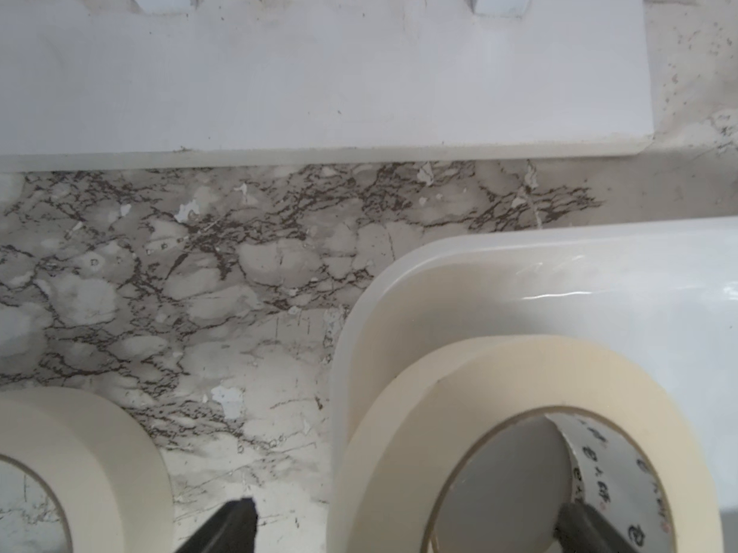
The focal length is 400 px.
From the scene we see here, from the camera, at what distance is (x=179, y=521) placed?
0.636 ft

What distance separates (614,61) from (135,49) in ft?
0.754

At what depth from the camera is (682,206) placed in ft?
0.650

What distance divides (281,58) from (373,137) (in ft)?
0.185

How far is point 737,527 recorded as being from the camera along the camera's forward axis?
176 millimetres

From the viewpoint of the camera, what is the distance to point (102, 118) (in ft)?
0.663

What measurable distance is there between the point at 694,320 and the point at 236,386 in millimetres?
227

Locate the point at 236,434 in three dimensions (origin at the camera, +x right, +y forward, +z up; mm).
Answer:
(-62, 197, -71)

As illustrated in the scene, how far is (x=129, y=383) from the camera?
20.3 centimetres

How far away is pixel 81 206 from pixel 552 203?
0.236 meters

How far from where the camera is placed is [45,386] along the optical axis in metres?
0.204

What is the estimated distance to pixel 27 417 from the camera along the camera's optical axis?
0.168m

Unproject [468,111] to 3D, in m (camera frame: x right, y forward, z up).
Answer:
(0.049, 0.194, 0.074)

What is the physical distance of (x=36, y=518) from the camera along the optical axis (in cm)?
19.8

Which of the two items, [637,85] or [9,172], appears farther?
[9,172]

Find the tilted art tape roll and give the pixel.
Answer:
(509, 376)
